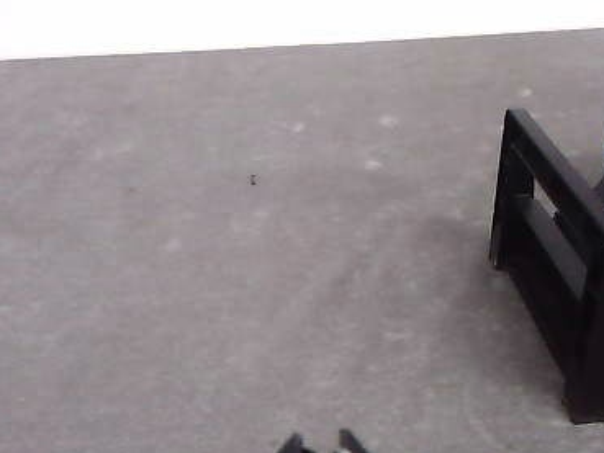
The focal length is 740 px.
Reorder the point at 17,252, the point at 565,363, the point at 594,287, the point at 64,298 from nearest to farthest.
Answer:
1. the point at 594,287
2. the point at 565,363
3. the point at 64,298
4. the point at 17,252

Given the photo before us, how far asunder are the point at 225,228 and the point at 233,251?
0.03 m

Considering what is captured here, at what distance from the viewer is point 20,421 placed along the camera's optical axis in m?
0.30

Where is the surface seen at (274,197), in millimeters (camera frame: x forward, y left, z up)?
(452, 17, 18)

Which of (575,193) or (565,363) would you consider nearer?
(575,193)

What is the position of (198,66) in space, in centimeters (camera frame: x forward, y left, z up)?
(67.8, 9.2, 14.2)

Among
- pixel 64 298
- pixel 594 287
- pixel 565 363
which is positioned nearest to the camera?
pixel 594 287

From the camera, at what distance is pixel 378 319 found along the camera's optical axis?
0.34 meters

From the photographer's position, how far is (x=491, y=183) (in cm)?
45.0

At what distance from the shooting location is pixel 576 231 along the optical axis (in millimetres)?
268

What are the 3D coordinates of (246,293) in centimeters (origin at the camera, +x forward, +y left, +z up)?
(36.4, 2.7, -3.3)

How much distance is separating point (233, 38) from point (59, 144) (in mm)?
234

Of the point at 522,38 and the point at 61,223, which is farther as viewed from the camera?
the point at 522,38

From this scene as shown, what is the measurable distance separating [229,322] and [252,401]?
0.183 ft

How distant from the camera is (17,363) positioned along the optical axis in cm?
32.8

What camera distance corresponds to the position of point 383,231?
0.41 meters

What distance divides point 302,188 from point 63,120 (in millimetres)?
228

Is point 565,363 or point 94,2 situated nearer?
point 565,363

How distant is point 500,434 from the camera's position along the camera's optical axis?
10.74 inches

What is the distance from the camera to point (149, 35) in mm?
714

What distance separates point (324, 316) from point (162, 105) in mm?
313

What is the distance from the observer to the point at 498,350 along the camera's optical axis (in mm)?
315

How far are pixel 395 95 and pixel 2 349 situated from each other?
361 millimetres
